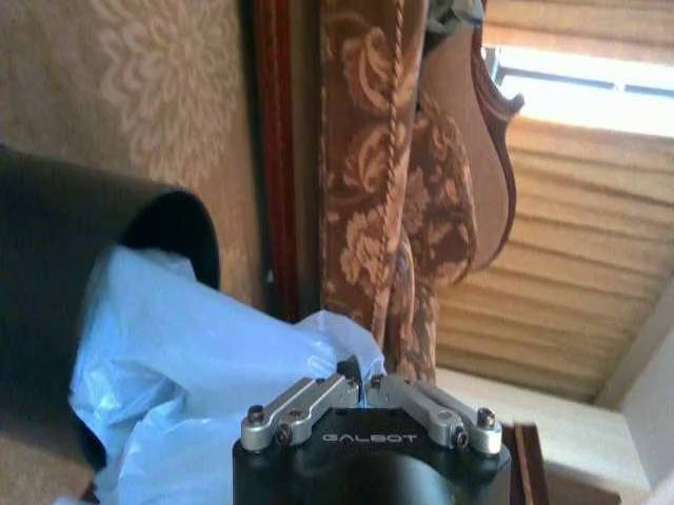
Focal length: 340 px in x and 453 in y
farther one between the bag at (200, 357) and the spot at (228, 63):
The spot at (228, 63)
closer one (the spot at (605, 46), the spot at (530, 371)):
The spot at (605, 46)
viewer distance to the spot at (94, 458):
28.5 centimeters
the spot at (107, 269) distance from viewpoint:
28.5 centimeters
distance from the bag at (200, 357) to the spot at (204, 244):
22.5 centimeters
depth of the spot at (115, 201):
30.5 centimeters
